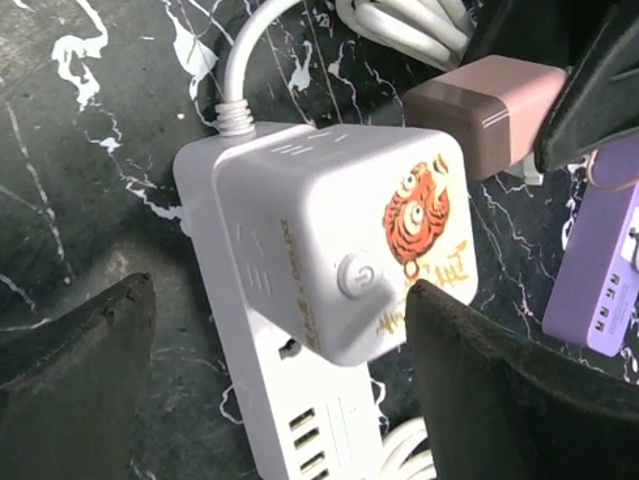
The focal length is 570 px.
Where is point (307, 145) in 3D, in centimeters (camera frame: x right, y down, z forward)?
(-0.4, -2.9, 17.3)

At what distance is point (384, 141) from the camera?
0.527 ft

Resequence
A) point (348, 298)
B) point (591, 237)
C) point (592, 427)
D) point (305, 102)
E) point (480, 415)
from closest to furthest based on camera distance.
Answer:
point (592, 427) → point (480, 415) → point (348, 298) → point (305, 102) → point (591, 237)

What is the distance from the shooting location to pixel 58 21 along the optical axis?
0.173 metres

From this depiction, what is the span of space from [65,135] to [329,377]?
135mm

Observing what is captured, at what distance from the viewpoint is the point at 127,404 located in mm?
122

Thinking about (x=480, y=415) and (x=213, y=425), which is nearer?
(x=480, y=415)

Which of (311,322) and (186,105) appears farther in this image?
(186,105)

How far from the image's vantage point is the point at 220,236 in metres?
0.191

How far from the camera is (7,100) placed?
16.9 cm

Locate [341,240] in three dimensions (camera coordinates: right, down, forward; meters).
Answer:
(0.006, 0.000, 0.149)

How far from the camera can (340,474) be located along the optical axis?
245 millimetres

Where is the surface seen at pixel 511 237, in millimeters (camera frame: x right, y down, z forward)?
(114, -2, 344)

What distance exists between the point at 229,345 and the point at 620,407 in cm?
16.8

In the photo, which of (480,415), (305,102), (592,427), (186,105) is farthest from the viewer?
(305,102)

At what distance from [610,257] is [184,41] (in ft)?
0.957

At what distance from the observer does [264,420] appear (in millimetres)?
223

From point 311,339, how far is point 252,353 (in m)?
0.054

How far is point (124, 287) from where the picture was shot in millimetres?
130

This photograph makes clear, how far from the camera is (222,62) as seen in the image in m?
0.211

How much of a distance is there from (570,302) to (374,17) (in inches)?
9.37

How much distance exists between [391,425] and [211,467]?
0.106 meters

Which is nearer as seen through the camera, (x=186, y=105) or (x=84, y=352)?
(x=84, y=352)
